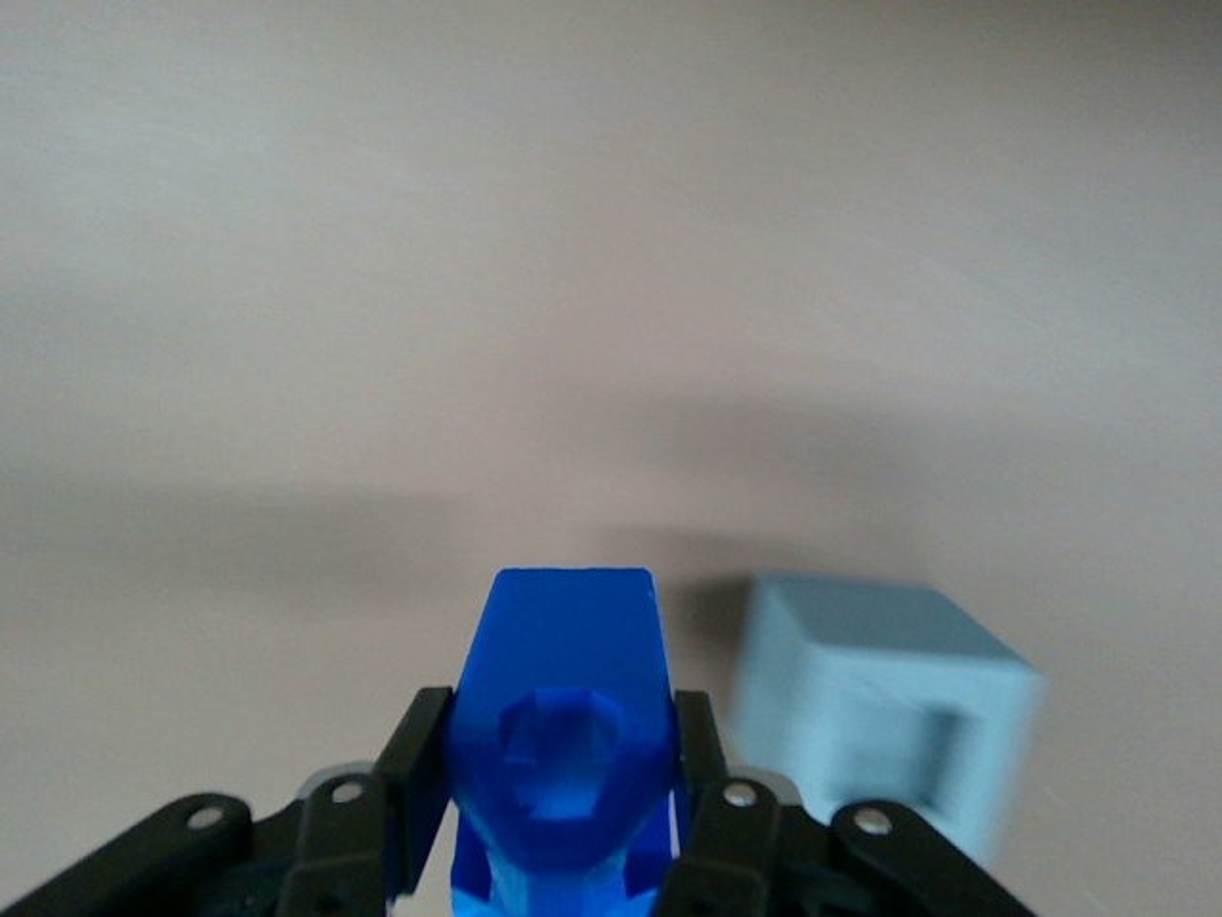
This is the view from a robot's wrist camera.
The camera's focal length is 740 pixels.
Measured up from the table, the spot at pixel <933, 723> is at 3.0 inches.
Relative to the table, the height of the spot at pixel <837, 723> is 3.0 inches.
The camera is 12.9 inches above the table.
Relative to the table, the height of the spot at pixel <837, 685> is 3.1 inches.
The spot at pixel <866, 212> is 0.0 inches above the table.
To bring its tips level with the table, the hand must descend 7.5 inches.
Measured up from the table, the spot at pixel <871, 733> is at 2.9 inches.
